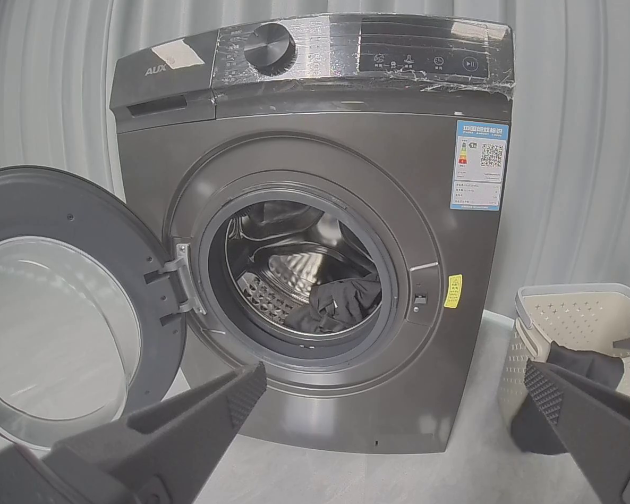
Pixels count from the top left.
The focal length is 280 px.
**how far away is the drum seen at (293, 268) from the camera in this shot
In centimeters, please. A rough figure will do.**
77 centimeters

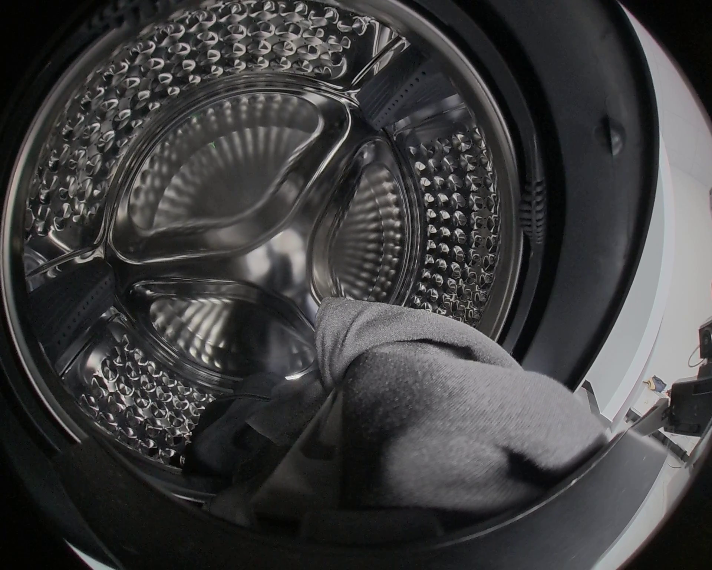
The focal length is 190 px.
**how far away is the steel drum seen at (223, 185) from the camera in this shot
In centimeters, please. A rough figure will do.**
19 centimeters

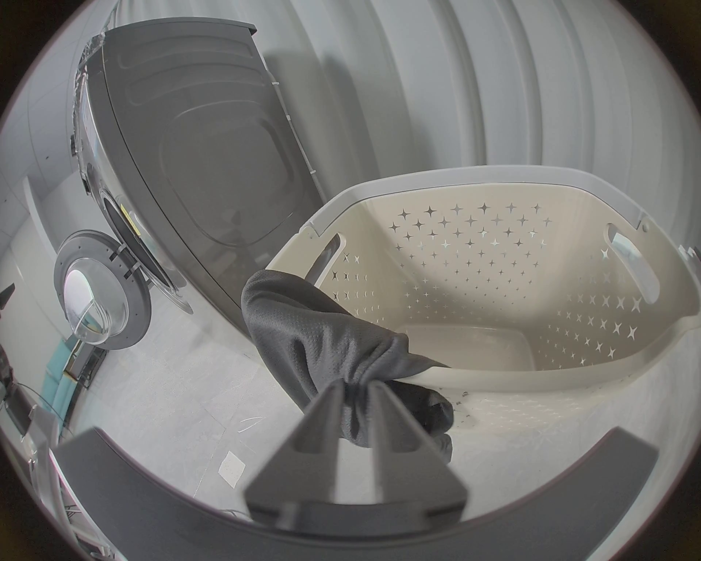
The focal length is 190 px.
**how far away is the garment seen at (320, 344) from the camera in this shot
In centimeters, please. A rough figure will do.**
10 centimeters

